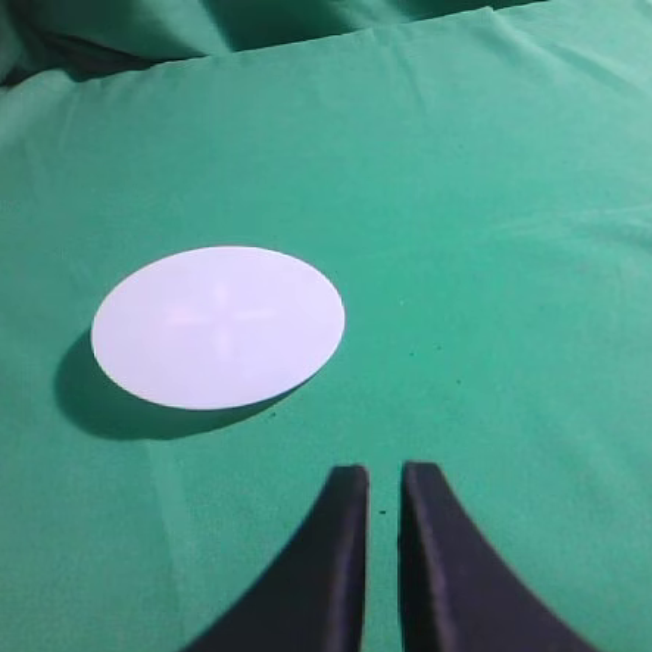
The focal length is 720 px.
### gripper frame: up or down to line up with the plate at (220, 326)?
Down.

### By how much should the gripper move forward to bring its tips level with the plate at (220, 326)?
Roughly 22.2 centimeters.

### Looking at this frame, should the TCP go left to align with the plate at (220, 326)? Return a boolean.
true

